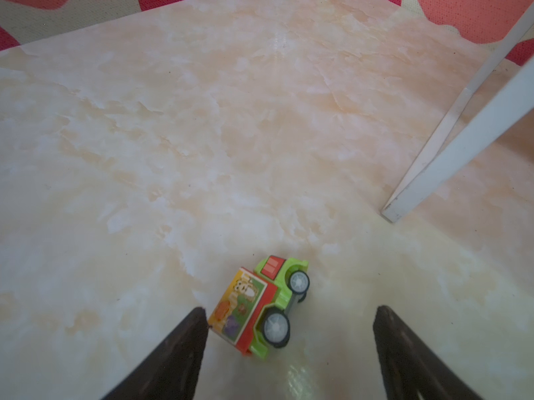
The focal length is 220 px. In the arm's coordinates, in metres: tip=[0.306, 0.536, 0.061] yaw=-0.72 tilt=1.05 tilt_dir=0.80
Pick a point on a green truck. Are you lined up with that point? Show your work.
Green truck: pixel (261, 308)
Where the gripper would land if lowered vertically: (287, 323)
Offset right in the picture: about -0.012 m
Offset up in the picture: about 0.006 m
Picture right, in the arm's axes = (cos(yaw), sin(yaw)) = (cos(-0.72), sin(-0.72)) = (0.752, -0.659)
Picture up, in the arm's axes = (-sin(yaw), cos(yaw)) = (0.659, 0.752)
Move = offset right * picture right + offset up * picture up = -0.012 * (0.752, -0.659) + 0.006 * (0.659, 0.752) = (-0.005, 0.012) m
New position = tip + move = (0.306, 0.536) + (-0.005, 0.012) = (0.301, 0.548) m
Length of the move = sqrt((-0.005)^2 + 0.012^2) = 0.013 m
Lined up (within 0.02 m)? 0.013 < 0.02, so yes
